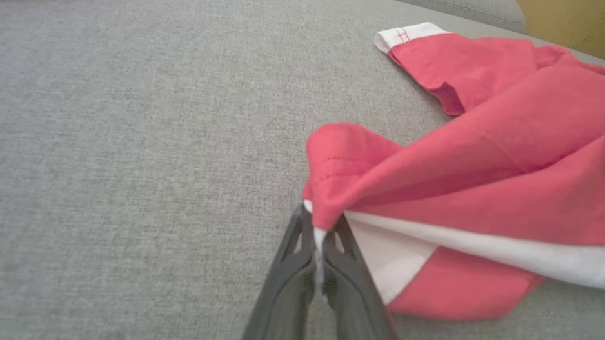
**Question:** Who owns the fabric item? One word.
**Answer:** Unknown

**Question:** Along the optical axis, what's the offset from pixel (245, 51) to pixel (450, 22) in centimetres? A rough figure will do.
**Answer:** 11

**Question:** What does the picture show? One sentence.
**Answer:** A dark gripper is pinching part of a red and white fabric item over a grey woven surface.

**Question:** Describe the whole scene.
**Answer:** A crumpled red and white piece of fabric, which looks like a garment, lies on a grey textured surface and extends off the right side. Dark gripper fingers reach in from the bottom and hold a bunched part of it. Something yellowish is partly visible in the top right corner.

